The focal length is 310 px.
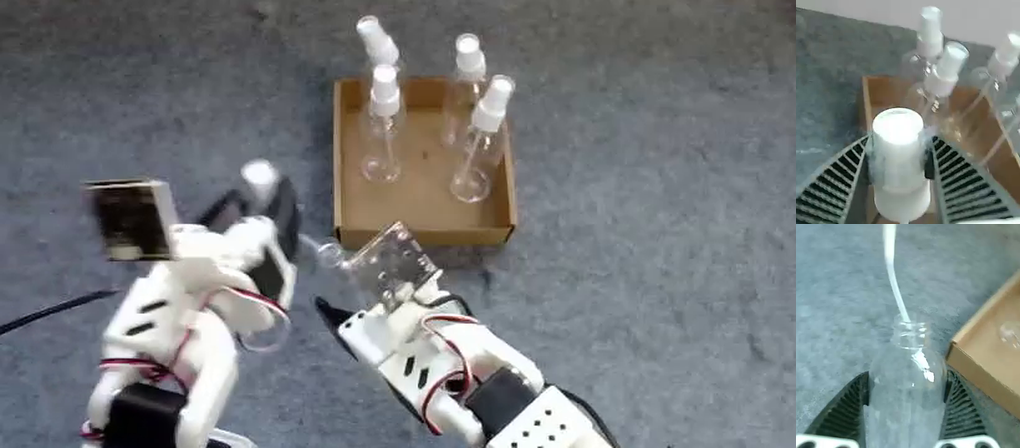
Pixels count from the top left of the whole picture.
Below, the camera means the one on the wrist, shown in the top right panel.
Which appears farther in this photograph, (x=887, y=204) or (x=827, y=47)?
(x=827, y=47)

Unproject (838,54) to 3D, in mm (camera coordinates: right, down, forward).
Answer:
(-94, -79, 424)

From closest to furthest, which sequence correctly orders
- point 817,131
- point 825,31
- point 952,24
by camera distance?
1. point 817,131
2. point 825,31
3. point 952,24

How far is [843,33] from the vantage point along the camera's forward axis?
459mm

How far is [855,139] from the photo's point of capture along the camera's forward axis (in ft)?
1.099

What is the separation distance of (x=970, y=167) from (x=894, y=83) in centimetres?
26.2

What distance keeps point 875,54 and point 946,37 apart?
134mm

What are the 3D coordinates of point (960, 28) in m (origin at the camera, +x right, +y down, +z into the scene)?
(0.086, -0.135, 0.505)

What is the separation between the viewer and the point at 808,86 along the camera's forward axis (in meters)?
0.365

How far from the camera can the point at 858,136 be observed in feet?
1.113

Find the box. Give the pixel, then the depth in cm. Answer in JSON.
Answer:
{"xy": [1018, 181], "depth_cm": 32.8}

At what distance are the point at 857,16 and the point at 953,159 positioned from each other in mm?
401

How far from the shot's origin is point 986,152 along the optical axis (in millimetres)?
375

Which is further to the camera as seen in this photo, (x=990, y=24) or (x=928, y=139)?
(x=990, y=24)

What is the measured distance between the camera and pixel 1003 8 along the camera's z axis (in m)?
0.487

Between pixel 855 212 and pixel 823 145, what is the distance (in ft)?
0.745

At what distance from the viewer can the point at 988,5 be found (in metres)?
0.481

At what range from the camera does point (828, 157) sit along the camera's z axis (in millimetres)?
309
